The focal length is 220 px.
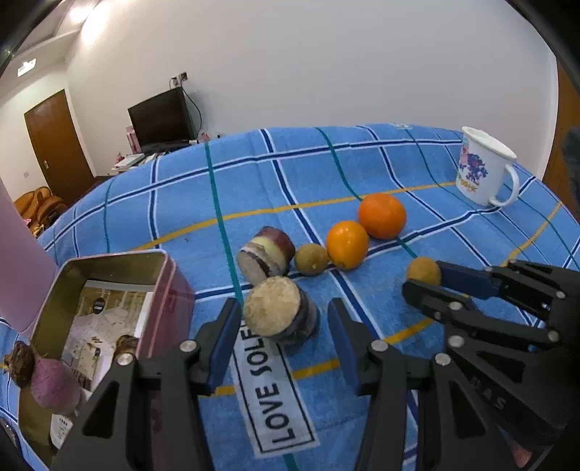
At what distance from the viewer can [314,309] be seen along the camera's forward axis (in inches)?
5.15

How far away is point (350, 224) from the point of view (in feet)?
0.561

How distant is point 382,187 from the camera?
257mm

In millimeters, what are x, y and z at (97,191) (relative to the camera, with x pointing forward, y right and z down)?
(232, -274, -82)

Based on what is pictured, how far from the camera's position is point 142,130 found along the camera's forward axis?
146.6cm

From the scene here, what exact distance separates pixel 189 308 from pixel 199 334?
7.7 centimetres

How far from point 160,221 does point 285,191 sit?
14.2 centimetres

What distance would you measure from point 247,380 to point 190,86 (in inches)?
70.18

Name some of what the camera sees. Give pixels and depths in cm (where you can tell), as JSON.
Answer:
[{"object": "open pink tin", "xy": [156, 290], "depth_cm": 11.6}, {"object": "purple fruit", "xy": [54, 386]}]

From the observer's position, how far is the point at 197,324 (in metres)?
0.150

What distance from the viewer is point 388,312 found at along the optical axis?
141mm

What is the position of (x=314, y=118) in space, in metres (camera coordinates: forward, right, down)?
(1.107, 0.177, -0.743)

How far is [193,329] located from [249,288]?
5.5cm

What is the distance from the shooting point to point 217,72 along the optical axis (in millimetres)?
1071

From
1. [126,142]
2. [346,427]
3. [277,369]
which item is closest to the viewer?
[346,427]

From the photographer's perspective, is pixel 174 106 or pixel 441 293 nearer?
pixel 441 293

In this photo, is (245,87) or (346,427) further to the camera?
(245,87)

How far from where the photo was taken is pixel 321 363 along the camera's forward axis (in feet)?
0.403
